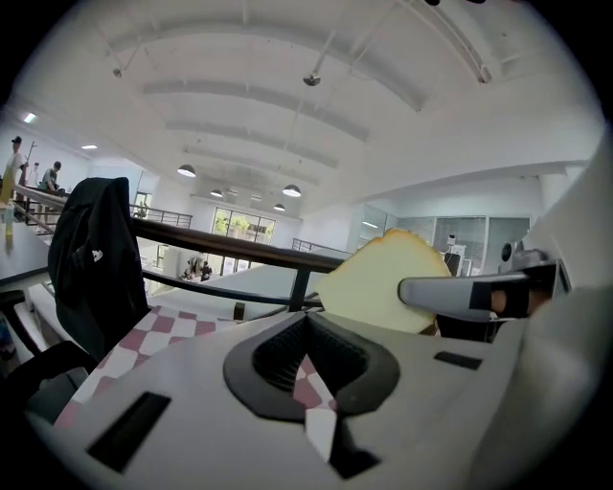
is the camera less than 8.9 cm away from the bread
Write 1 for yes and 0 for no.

0

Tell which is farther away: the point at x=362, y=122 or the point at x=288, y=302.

the point at x=362, y=122

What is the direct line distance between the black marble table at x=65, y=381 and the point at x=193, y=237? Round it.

The camera can't see the black marble table from here.

